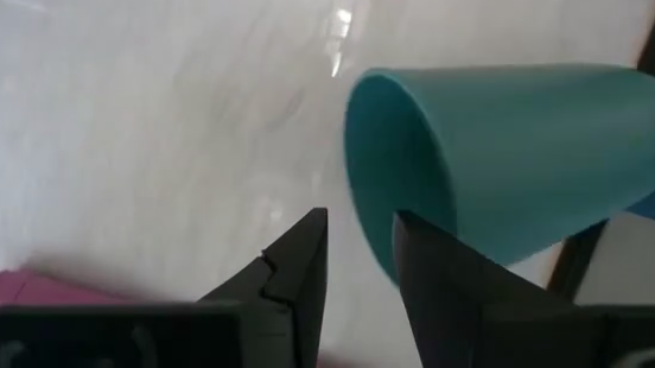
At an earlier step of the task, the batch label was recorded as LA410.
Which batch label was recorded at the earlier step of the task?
The batch label recorded at the earlier step was LA410.

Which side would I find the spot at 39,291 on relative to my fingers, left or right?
left

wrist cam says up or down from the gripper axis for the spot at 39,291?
The gripper should go down.

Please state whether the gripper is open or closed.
The gripper is open.

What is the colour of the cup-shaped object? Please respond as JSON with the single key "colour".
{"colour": "teal"}

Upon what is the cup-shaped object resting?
The cup-shaped object is resting on a pale, shiny surface.

